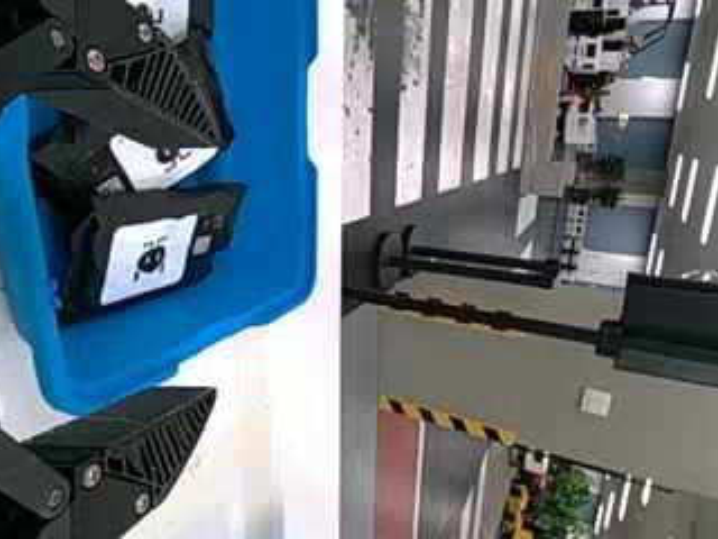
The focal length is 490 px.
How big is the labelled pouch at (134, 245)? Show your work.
True size ~ 12.3 cm
Edges: (69, 267), (236, 212)
Size in the image = sqrt((236 - 69)**2 + (267 - 212)**2) = 176 px
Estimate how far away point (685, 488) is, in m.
2.26
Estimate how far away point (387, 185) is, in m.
2.60
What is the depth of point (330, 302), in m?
0.62
